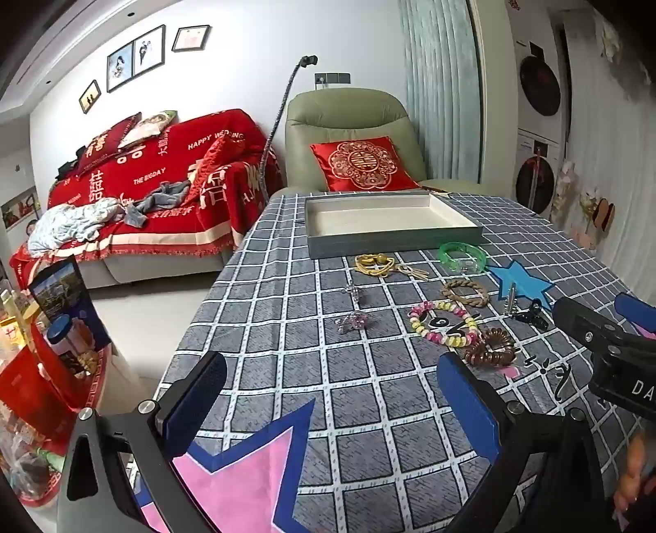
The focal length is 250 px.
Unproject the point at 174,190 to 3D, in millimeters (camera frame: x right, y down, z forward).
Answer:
(-853, -490, 1124)

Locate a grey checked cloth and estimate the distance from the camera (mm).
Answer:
[287,328], 252 mm

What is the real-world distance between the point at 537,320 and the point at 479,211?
0.41 m

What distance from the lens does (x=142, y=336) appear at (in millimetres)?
983

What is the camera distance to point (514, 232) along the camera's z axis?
17.01 inches

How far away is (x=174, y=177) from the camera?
1363mm

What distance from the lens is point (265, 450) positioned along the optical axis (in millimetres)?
144

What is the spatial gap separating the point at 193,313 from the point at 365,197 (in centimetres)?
102.3

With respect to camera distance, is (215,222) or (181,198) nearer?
(215,222)

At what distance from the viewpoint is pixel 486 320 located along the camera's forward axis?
0.23 metres

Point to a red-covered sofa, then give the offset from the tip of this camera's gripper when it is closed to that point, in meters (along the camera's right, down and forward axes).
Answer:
(155, 181), offset (-1.221, -0.727, 1.221)

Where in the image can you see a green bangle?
(462, 256)

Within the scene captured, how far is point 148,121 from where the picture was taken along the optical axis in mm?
1208

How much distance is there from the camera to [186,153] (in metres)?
1.33

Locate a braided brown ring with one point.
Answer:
[465, 292]

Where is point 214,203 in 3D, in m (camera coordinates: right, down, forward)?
(-0.479, -0.314, 0.929)

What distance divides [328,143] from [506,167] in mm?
999

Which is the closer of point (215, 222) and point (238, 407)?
point (238, 407)

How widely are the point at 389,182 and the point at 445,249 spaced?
2.548ft

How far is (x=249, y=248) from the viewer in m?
0.40

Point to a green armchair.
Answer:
(348,135)

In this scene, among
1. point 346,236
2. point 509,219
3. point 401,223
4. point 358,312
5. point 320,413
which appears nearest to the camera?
point 320,413

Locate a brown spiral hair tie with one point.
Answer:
[492, 348]
